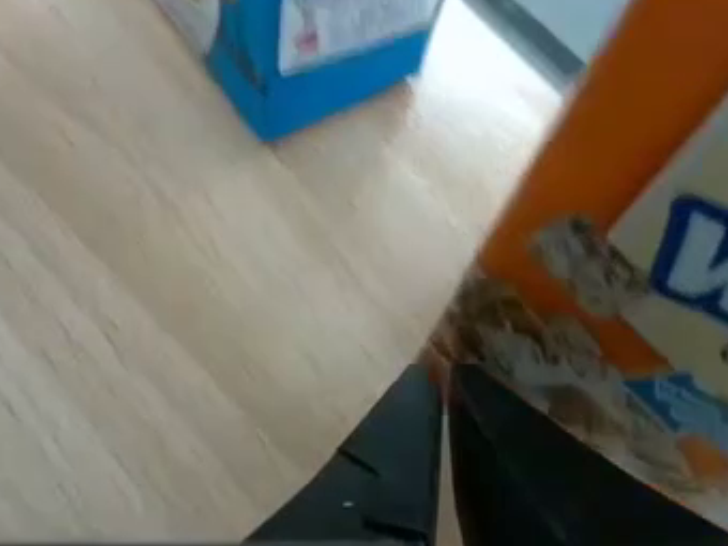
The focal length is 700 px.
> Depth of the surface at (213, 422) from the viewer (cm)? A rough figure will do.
The depth is 12 cm.
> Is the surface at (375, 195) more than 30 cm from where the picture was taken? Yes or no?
no
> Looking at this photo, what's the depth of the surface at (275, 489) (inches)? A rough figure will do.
Maybe 5 in.
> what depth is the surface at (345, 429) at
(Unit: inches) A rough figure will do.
The camera is 5 in from the surface at (345, 429).
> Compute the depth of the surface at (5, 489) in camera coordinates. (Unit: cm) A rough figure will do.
Approximately 11 cm.
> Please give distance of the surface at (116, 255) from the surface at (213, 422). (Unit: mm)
Estimated: 37 mm.
